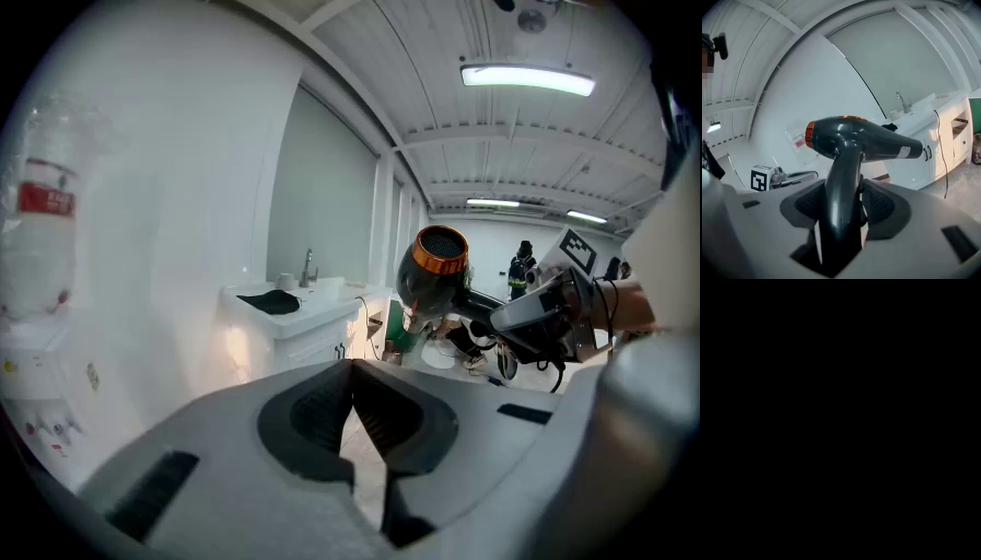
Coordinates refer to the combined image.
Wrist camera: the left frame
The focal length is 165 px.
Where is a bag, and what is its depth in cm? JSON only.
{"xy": [270, 302], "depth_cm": 60.7}
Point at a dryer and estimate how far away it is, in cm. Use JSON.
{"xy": [436, 266], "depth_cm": 16.0}
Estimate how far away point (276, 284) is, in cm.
90.7
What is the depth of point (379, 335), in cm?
113.0
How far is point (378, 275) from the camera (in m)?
2.18
